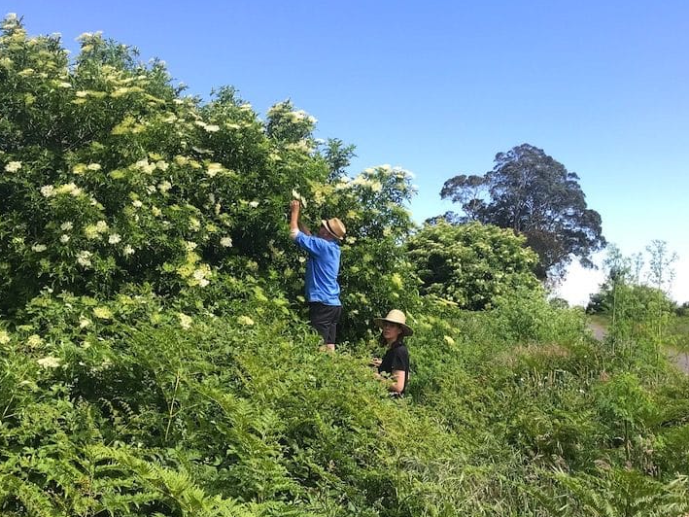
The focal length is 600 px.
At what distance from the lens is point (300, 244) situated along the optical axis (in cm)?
603

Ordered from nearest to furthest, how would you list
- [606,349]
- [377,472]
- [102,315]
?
[377,472], [102,315], [606,349]

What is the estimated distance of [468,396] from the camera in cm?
560

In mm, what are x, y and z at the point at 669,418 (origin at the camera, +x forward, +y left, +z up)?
(4792, -2615, -1289)

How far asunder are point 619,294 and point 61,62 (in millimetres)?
7617

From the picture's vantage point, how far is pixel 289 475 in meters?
2.86

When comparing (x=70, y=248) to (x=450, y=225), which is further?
(x=450, y=225)

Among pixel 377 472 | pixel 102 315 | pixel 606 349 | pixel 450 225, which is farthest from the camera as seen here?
pixel 450 225

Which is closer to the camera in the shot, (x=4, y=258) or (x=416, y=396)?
(x=4, y=258)

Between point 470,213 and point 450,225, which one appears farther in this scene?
point 470,213

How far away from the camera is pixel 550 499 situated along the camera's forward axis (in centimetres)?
223

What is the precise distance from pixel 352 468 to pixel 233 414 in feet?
2.23

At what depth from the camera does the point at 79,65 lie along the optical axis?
21.6 ft

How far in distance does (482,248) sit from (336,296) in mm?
10912

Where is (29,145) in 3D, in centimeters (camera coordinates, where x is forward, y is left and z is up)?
(560, 289, 103)

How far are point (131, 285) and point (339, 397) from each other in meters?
2.50

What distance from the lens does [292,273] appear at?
22.3 ft

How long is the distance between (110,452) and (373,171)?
6860mm

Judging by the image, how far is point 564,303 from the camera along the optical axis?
17.5 meters

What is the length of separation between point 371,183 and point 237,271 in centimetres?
264

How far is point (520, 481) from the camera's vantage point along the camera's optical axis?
131 inches

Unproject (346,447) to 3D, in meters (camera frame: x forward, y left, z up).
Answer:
(3.18, -0.01, -1.01)

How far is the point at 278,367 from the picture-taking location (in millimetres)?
3888
